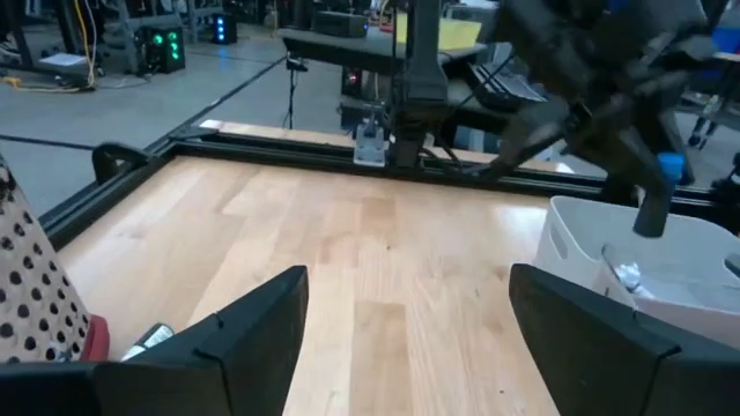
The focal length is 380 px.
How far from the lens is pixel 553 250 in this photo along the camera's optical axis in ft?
1.301

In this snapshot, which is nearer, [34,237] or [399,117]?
[34,237]

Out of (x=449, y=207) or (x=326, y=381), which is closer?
(x=326, y=381)

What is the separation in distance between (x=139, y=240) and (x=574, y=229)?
1.565 feet

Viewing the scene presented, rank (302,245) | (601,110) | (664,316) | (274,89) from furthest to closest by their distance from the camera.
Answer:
(274,89) > (302,245) > (664,316) > (601,110)

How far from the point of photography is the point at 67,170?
2178mm

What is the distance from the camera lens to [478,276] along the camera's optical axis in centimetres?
41.9

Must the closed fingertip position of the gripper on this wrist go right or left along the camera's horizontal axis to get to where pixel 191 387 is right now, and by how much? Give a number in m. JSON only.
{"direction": "left", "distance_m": 0.035}

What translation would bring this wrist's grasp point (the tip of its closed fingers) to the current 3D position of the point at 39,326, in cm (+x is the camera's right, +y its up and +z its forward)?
(-19.4, -4.4, 9.5)

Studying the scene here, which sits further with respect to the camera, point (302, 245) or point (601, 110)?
point (302, 245)

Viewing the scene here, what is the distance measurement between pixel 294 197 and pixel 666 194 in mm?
413

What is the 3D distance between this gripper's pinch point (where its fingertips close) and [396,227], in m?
0.379

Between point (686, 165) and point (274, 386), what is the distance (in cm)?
31.7

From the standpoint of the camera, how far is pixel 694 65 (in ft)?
0.922

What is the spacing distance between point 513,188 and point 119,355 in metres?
0.565

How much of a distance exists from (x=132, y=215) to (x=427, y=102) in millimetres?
417

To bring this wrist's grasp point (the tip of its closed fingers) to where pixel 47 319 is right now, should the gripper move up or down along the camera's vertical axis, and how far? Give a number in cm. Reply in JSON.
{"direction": "down", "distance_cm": 4.2}

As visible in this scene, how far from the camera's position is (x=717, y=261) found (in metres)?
0.398

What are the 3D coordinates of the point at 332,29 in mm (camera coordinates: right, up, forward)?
(-109, 490, 1002)

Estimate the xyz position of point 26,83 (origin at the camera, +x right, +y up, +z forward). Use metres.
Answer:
(-3.187, 1.177, 3.407)

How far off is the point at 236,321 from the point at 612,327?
0.069 meters

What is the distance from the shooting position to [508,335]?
348 mm

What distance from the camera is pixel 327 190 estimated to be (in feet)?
1.820

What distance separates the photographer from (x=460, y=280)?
41.1cm

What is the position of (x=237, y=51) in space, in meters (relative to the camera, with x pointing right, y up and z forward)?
(-1.939, 2.298, 5.328)

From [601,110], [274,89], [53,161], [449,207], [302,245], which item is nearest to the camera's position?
[601,110]

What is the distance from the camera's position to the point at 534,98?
2.675ft
